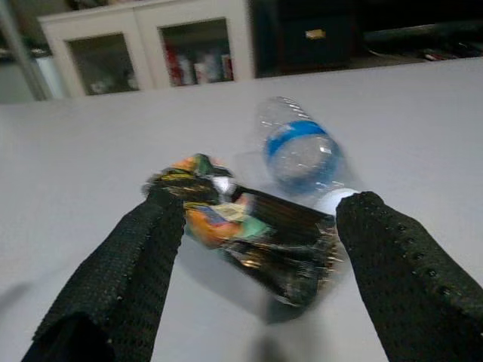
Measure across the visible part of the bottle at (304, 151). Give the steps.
Real size ≈ 5.1 cm
Opposite edges: (274, 178), (326, 132)
Apparent size = √((326 - 274)² + (178 - 132)²) = 69 px
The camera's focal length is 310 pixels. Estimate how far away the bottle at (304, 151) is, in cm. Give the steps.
Depth = focal length · real size / apparent size = 310 · 5.1 / 69 = 22.9 cm
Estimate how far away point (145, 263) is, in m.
0.069
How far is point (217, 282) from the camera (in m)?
0.180
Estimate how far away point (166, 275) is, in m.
0.083
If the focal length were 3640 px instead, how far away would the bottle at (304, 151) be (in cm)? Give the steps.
Depth = focal length · real size / apparent size = 3640 · 5.1 / 69 = 269.0 cm
